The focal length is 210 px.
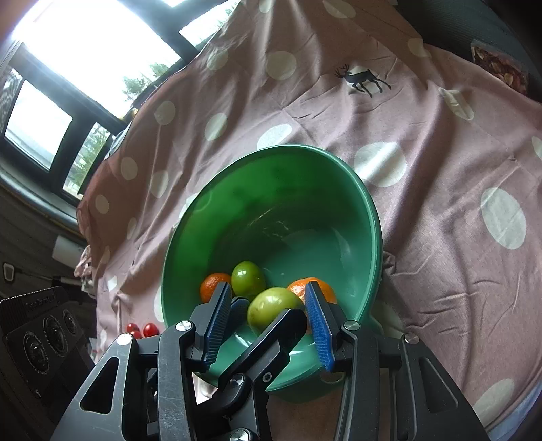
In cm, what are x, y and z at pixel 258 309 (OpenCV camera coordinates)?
(-0.8, 5.0, 12.9)

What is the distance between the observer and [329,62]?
282 mm

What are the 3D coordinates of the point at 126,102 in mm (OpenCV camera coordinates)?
(-857, -774, 842)

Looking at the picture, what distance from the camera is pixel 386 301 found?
145mm

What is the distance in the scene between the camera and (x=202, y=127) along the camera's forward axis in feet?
1.40

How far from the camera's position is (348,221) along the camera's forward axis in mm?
173

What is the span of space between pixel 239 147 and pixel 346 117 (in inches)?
7.93

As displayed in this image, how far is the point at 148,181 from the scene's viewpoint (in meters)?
0.49

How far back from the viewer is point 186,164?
42.7 cm

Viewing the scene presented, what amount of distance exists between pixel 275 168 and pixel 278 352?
6.69 inches

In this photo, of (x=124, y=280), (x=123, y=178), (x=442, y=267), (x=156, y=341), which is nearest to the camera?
(x=156, y=341)

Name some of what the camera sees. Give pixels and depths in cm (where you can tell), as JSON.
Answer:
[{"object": "cloth", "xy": [440, 152], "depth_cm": 16.4}, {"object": "green bowl", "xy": [367, 217]}]

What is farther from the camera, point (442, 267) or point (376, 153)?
point (376, 153)

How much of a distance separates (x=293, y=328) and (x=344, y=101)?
1.092ft

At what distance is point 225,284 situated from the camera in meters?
0.11

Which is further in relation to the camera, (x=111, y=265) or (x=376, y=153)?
(x=111, y=265)

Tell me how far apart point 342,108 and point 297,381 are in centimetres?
34.7

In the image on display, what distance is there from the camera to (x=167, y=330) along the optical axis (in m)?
0.07
